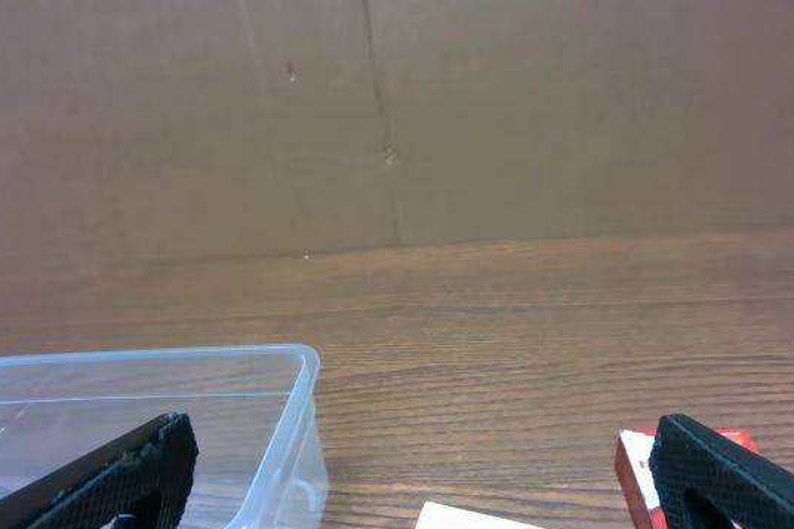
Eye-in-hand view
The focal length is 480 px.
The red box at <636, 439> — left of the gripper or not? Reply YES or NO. NO
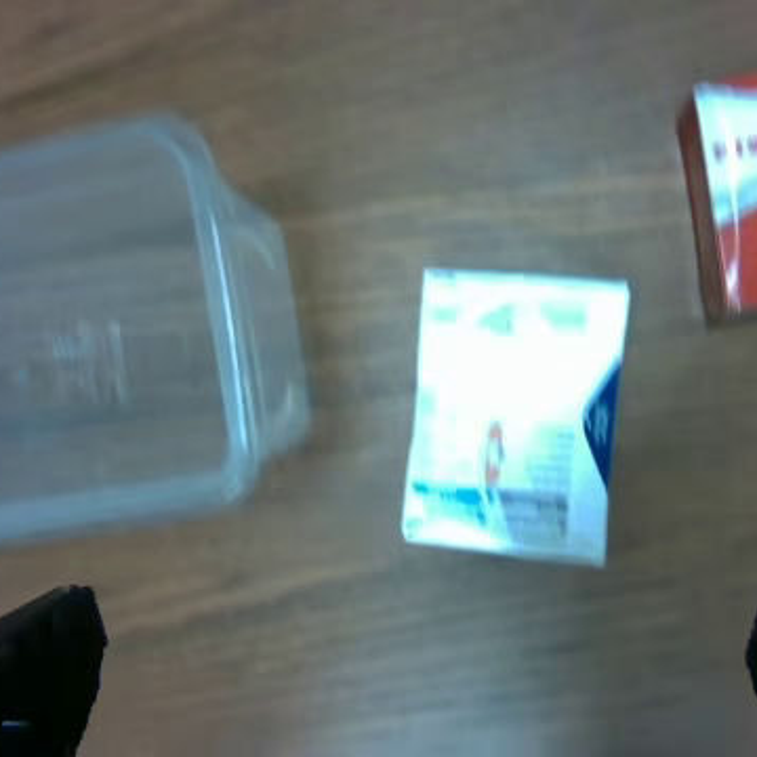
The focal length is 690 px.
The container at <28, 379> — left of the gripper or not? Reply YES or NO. YES
